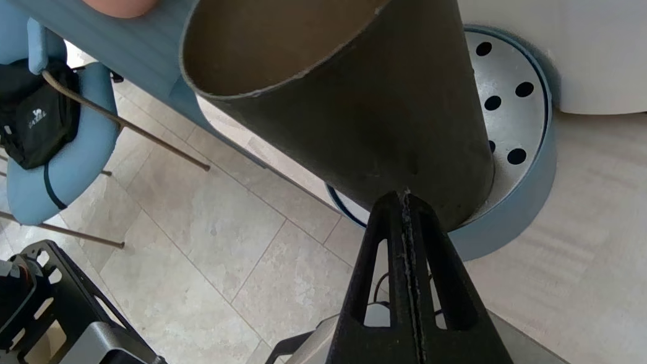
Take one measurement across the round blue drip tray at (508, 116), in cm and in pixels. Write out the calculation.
Actual size ~ 10.2 cm
Edges: (498, 248), (515, 40)
Size in the image = sqrt((515 - 498)**2 + (248 - 40)**2) = 209 px
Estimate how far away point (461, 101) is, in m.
0.120
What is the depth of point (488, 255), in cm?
21.6
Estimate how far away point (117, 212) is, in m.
1.829
